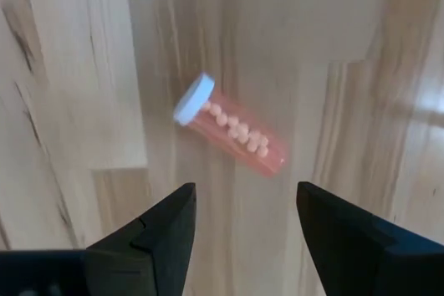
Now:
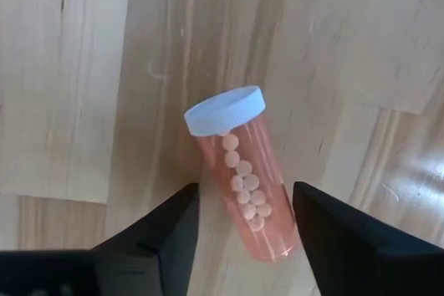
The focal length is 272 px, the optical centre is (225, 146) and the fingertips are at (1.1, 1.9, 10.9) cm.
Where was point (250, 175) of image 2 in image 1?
[240, 124]
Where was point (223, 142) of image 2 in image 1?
[210, 111]
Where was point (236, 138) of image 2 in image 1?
[218, 105]
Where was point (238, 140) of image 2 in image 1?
[220, 106]
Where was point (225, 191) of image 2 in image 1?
[224, 143]
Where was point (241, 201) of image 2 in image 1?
[241, 141]
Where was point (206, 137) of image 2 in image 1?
[193, 117]
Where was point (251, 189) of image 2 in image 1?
[246, 131]
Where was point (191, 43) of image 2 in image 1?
[179, 46]
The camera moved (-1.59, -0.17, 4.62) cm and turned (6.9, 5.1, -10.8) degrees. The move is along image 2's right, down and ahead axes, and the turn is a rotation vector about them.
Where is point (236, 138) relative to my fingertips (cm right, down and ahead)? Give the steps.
In image 1: (218, 105)
Lens distortion: small
With the camera's turn undone = (218, 105) rotated by (-6.9, -5.1, 10.8) degrees = (199, 135)
Parallax in x = 199 - 236 = -37 px
Pixels from centre = 199 - 225 = -26 px
Depth = (focal length × move right - pixels from centre × move ahead) / parallax = (272 × (-1.59) - (-26) × 4.62) / (-37) = (-432.48 - (-120.12)) / (-37) = -312.36 / (-37) = 8.4 cm
Right of the camera = (x - centre x) × depth / focal length = (236 - 225) × 8.4 / 272 = 0.3 cm
Down from the camera = (y - centre y) × depth / focal length = (138 - 146) × 8.4 / 272 = -0.2 cm
Offset = (right, down, depth) - fingertips = (0.3, -0.2, 8.4) - (1.1, 1.9, 10.9) = (-0.8, -2.1, -2.5) cm
If I closed now, would that point be between the fingertips? no
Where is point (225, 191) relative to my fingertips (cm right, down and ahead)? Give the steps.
In image 1: (224, 143)
Lens distortion: small
With the camera's turn undone = (224, 143) rotated by (-6.9, -5.1, 10.8) degrees = (197, 173)
Parallax in x = 197 - 225 = -28 px
Pixels from centre = 197 - 225 = -28 px
Depth = (focal length × move right - pixels from centre × move ahead) / parallax = (272 × (-1.59) - (-28) × 4.62) / (-28) = (-432.48 - (-129.36)) / (-28) = -303.12 / (-28) = 10.8 cm
Right of the camera = (x - centre x) × depth / focal length = (225 - 225) × 10.8 / 272 = 0.0 cm
Down from the camera = (y - centre y) × depth / focal length = (191 - 146) × 10.8 / 272 = 1.8 cm
Offset = (right, down, depth) - fingertips = (0.0, 1.8, 10.8) - (1.1, 1.9, 10.9) = (-1.1, -0.1, -0.1) cm
If I closed now, would that point be between the fingertips? yes
